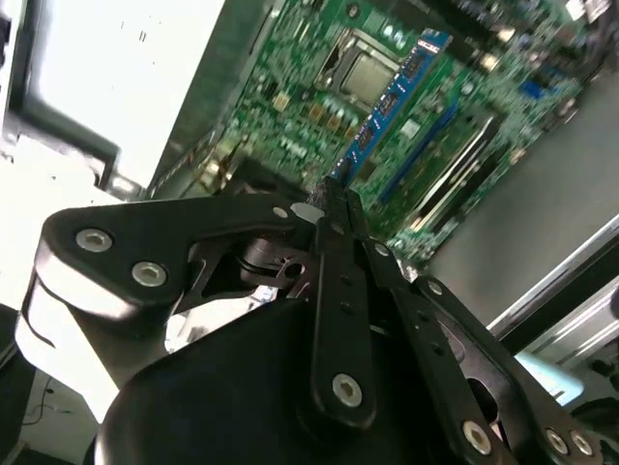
> How do pixel (539, 68) and pixel (263, 356) compare, which is closer to the camera?
Pixel (263, 356).
> Please tell me the depth of pixel (515, 268) as seen from the camera. Give it in millimeters.
291 mm.
> If you stretched a string from pixel (111, 161) straight to pixel (210, 54), how long would it be (millimeters)?
83 mm.
> Estimate how far from the lens pixel (210, 54) is. Give it in millimeters.
206 mm.
> Tell me the distance from the viewpoint to pixel (381, 418). Give it in millimeters.
72 mm.
> Say the depth of pixel (111, 161). Give it in millimeters.
219 mm.
> What distance separates pixel (214, 246) from the camera (millimeters)?
97 mm.
